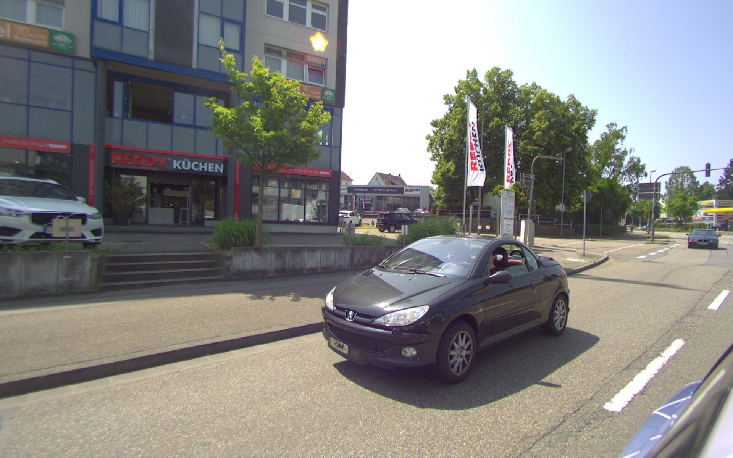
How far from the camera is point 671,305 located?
7.23 metres

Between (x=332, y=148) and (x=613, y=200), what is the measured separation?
41.9m

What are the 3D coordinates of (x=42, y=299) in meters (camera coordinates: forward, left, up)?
(6.51, 5.49, -1.23)

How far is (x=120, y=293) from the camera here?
23.0ft

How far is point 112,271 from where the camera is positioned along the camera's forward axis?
7876mm

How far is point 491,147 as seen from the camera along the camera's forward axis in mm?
49104

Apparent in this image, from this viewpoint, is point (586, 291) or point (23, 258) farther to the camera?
point (586, 291)

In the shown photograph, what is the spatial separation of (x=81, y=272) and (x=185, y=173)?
14398mm

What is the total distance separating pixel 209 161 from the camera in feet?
63.2

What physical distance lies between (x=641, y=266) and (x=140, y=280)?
16043mm

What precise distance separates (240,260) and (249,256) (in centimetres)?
25

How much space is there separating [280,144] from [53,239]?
493 centimetres

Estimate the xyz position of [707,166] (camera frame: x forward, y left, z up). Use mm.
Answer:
(33499, -30556, 4917)

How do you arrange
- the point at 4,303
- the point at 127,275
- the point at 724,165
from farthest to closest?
the point at 724,165 > the point at 127,275 > the point at 4,303

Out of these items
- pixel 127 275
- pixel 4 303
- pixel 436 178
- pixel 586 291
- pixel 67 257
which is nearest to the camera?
pixel 4 303

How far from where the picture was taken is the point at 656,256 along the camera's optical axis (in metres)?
18.4

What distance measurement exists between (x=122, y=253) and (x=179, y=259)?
4.09 feet

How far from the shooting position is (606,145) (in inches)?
2040

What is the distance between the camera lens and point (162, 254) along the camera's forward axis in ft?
28.9

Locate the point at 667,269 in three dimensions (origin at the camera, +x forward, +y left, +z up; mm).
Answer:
(13135, -10619, -1495)

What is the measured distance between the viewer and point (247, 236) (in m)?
10.9

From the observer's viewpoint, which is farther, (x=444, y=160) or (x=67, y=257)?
(x=444, y=160)

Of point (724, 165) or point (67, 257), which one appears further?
point (724, 165)
